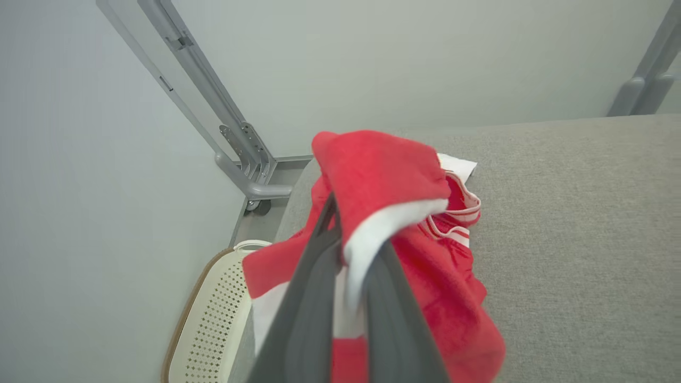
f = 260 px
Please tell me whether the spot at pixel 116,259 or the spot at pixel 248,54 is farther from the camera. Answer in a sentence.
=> The spot at pixel 248,54 is deeper.
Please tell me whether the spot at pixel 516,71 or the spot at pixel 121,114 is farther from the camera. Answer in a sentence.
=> The spot at pixel 516,71 is deeper.
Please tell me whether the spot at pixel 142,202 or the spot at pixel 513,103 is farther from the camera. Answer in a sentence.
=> The spot at pixel 513,103 is deeper.
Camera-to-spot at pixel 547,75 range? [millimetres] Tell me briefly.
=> Roughly 515 mm from the viewpoint.
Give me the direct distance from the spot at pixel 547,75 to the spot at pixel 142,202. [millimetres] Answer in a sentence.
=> It's about 816 mm.
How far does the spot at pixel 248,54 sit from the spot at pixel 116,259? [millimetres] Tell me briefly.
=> About 472 mm apart.
